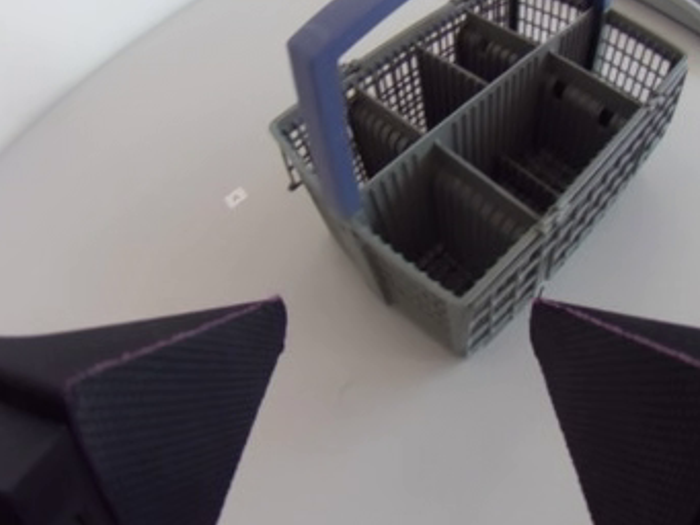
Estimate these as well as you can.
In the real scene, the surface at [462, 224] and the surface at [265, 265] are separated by 16.2 centimetres, point to point.
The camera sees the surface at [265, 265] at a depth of 35.3 centimetres.
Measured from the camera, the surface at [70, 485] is 4.9 centimetres away.
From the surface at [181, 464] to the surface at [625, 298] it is 29.3 centimetres.
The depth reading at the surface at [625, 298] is 27.5 centimetres.
